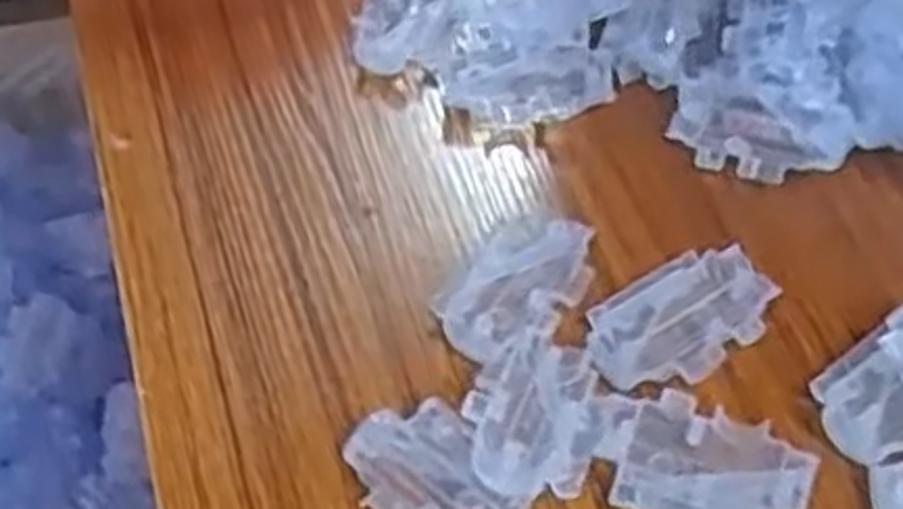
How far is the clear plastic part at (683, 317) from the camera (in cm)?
45.7
